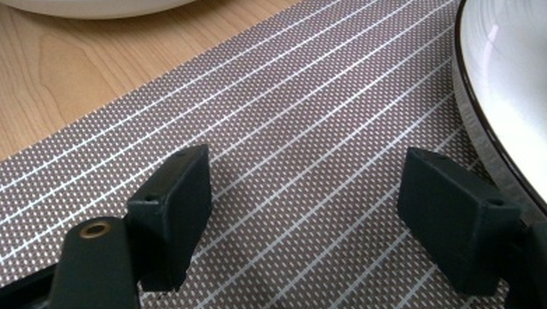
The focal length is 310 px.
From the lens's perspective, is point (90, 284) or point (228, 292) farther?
point (228, 292)

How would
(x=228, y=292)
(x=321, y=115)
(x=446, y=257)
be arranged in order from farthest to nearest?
(x=321, y=115)
(x=228, y=292)
(x=446, y=257)

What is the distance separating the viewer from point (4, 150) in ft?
0.384

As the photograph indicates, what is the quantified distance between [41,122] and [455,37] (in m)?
0.160

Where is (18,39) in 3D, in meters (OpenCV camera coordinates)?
(-0.124, -0.056, 0.147)

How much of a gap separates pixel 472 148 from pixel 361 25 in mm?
79

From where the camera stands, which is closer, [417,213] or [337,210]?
[417,213]

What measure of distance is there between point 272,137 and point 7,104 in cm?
11.3

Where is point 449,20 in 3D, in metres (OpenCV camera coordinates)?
(0.090, -0.069, 0.154)

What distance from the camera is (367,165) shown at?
113mm

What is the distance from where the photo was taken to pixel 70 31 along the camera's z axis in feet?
0.493

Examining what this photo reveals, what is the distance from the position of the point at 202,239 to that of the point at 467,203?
76 millimetres

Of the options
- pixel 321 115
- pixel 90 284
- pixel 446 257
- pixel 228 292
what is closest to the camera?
pixel 90 284

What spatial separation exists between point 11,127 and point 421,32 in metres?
0.188

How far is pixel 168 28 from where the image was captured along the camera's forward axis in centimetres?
15.1

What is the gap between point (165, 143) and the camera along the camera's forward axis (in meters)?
0.118

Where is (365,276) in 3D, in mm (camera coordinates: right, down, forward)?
(29, 38, 94)

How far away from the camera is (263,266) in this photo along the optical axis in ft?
0.315

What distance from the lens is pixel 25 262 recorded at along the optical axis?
9.7 centimetres

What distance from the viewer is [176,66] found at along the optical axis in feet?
0.453

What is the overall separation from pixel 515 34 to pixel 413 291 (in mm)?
121

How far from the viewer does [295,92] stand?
130 mm

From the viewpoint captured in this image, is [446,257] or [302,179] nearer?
[446,257]
